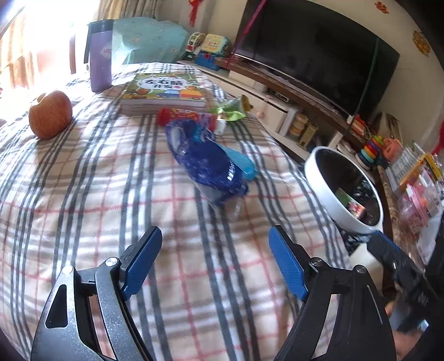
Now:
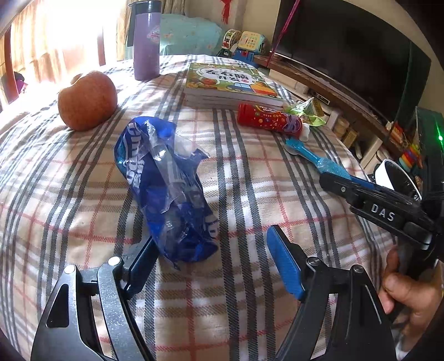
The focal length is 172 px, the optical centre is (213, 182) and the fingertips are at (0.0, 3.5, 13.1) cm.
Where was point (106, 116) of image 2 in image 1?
[63, 127]
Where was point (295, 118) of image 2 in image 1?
[209, 116]
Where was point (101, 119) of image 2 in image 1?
[59, 129]
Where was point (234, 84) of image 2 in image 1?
[165, 91]
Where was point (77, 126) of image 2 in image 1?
[42, 136]
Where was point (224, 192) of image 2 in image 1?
[131, 178]
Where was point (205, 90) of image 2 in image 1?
[136, 100]
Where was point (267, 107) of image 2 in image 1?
[186, 108]
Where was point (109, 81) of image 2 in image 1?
[65, 98]
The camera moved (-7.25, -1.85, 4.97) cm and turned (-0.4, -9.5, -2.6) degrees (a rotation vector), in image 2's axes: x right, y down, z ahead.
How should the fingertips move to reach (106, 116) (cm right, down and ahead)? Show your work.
In image 1: (63, 127)
Lens distortion: too large to triangulate
Depth ≈ 19.1 cm
Right of the camera ≈ -14.8 cm
Down from the camera ≈ -9.1 cm
From the fingertips = (right, down, depth) - fingertips = (-14.8, -9.1, 19.1) - (0.0, 3.5, 13.1) = (-14.8, -12.6, 6.0) cm
Would closing now pinch that exact spot? no
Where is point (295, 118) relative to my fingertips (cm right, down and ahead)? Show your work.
In image 1: (209, 116)
Lens distortion: too large to triangulate
Depth ≈ 20.5 cm
Right of the camera ≈ 11.3 cm
Down from the camera ≈ -8.8 cm
From the fingertips = (right, down, depth) - fingertips = (11.3, -8.8, 20.5) - (0.0, 3.5, 13.1) = (11.3, -12.3, 7.4) cm
Would closing now pinch that exact spot? no
